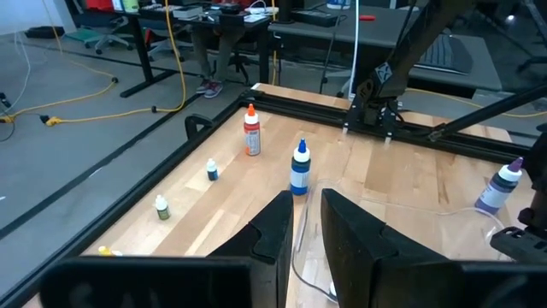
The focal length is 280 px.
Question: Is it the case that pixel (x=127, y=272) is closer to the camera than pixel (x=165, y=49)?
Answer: Yes.

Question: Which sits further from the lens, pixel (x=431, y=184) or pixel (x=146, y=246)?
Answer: Pixel (x=431, y=184).

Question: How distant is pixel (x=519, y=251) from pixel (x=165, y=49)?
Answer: About 4026mm.

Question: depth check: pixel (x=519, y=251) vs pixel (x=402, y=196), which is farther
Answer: Pixel (x=402, y=196).

